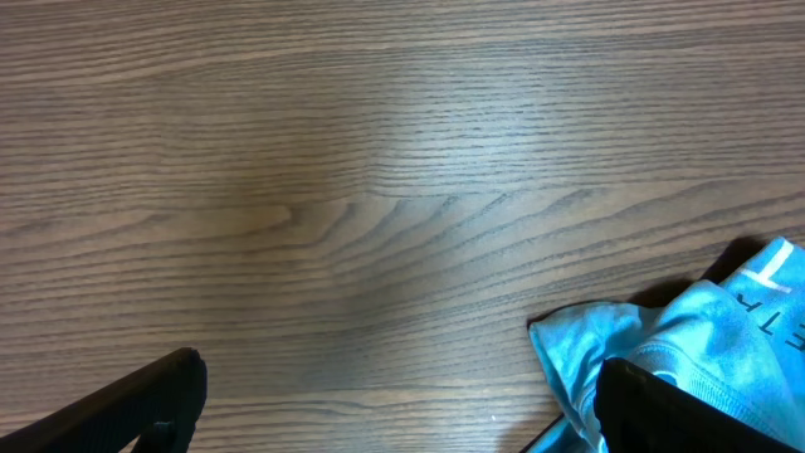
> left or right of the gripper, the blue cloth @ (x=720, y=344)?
I'd say right.
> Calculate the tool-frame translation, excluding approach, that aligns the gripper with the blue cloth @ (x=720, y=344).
It's 7.1 in right and 3.5 in down.
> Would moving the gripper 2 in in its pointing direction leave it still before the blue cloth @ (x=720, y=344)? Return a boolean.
True
